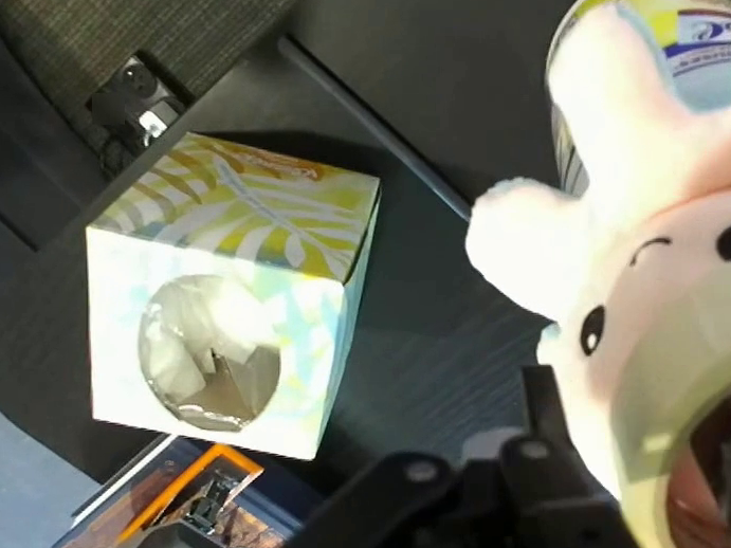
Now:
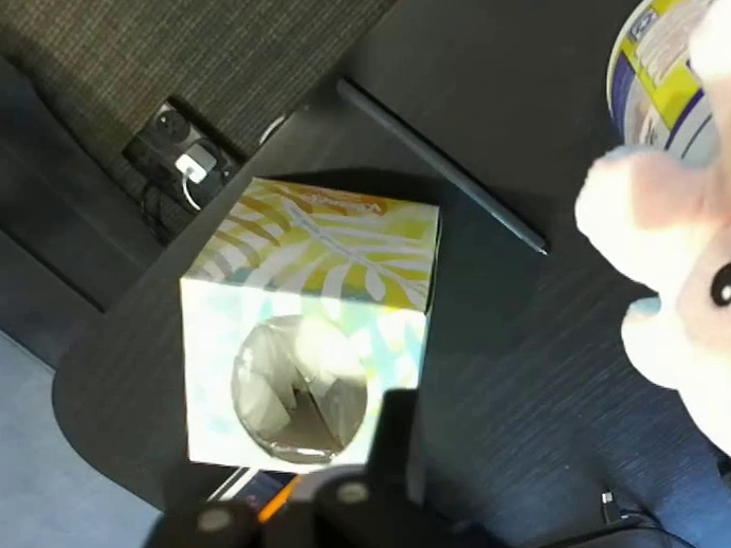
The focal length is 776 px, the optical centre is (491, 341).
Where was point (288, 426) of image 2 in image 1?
[201, 391]
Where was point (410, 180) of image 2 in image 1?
[351, 148]
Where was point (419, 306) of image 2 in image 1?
[338, 276]
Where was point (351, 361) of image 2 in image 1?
[266, 327]
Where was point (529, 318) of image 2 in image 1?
[467, 301]
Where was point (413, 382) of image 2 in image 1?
[328, 354]
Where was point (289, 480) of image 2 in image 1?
[208, 448]
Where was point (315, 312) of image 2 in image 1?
[228, 274]
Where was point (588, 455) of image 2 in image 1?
hidden
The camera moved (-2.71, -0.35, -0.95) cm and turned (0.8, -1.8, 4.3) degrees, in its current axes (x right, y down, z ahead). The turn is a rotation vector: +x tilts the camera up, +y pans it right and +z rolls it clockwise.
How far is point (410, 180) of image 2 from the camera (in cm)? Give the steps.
In image 1: (351, 148)
Lens distortion: small
Without the rotation = (351, 148) rotated by (-0.8, 1.8, -4.3) degrees = (363, 170)
Disparity in x = 363 - 410 = -47 px
Pixels from centre = 363 - 491 = -128 px
Depth = (focal length · move right - pixels from centre · move ahead) / disparity = (776 · (-2.71) - (-128) · (-0.95)) / (-47) = (-2102.96 - 121.6) / (-47) = -2224.56 / (-47) = 47.3 cm
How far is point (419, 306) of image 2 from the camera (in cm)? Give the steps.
In image 1: (338, 276)
Lens distortion: small
Without the rotation = (338, 276) rotated by (-0.8, 1.8, -4.3) degrees = (359, 298)
Disparity in x = 359 - 419 = -60 px
Pixels from centre = 359 - 491 = -132 px
Depth = (focal length · move right - pixels from centre · move ahead) / disparity = (776 · (-2.71) - (-132) · (-0.95)) / (-60) = (-2102.96 - 125.4) / (-60) = -2228.36 / (-60) = 37.1 cm
